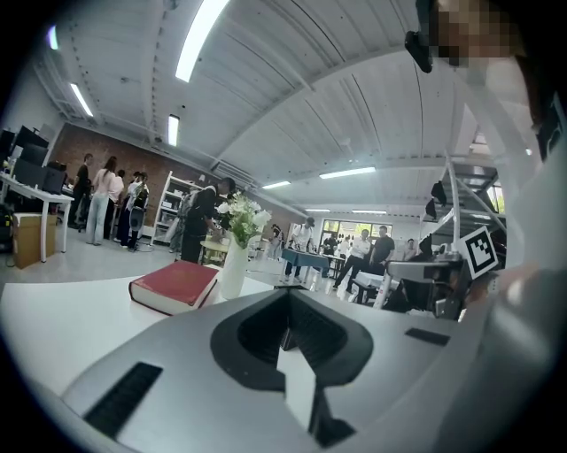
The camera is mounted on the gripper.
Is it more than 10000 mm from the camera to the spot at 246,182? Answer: Nope.
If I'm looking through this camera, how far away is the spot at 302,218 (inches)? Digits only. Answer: 213.4
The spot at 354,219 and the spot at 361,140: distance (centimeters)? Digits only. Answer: 343.0
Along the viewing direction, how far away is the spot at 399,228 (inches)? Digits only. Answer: 162.4
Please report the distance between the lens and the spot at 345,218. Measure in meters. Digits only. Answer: 4.974
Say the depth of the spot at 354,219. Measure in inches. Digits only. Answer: 189.1
